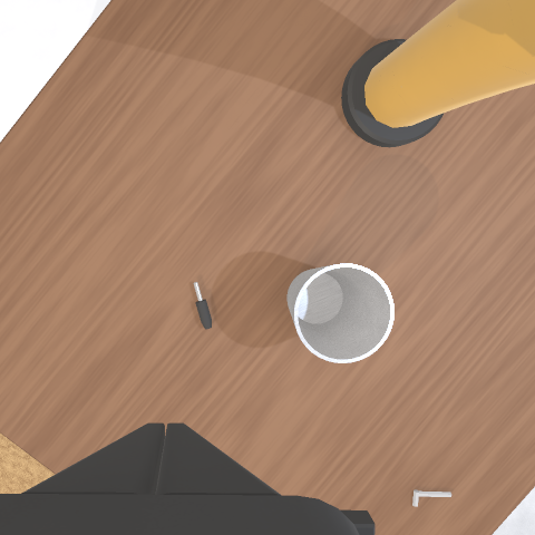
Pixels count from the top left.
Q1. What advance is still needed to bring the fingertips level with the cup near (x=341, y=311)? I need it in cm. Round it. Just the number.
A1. 30

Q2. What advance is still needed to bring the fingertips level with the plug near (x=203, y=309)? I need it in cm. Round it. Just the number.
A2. 29

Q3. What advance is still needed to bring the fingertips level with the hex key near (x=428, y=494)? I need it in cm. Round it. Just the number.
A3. 30

